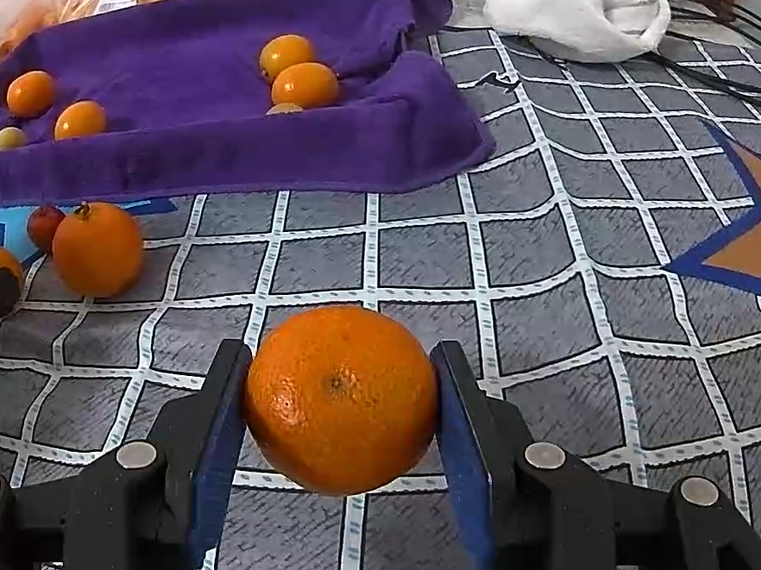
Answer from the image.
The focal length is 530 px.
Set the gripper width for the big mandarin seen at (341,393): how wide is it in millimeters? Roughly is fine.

37 mm.

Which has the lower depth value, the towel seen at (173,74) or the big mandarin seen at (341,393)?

The big mandarin.

